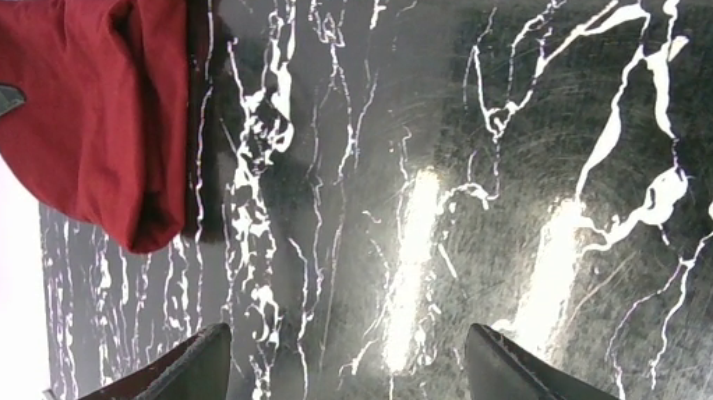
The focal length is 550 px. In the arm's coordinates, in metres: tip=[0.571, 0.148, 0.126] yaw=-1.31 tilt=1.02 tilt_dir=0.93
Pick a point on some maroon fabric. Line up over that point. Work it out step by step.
Maroon fabric: at (94, 142)
Going straight down, the gripper lands at: (539, 282)
Gap right in the picture ~ -0.394 m
Gap up in the picture ~ 0.081 m
Picture right, in the arm's axes = (cos(yaw), sin(yaw)) = (cos(-1.31), sin(-1.31)) = (0.258, -0.966)
Picture up, in the arm's axes = (-sin(yaw), cos(yaw)) = (0.966, 0.258)
Move = gap right * picture right + gap up * picture up = -0.394 * (0.258, -0.966) + 0.081 * (0.966, 0.258) = (-0.023, 0.402) m
Goal = tip + move = (0.571, 0.148) + (-0.023, 0.402) = (0.548, 0.550) m
Distance to move = sqrt((-0.023)**2 + 0.402**2) = 0.403 m
Lined up before moving (within 0.02 m)? 0.403 >= 0.02, so no
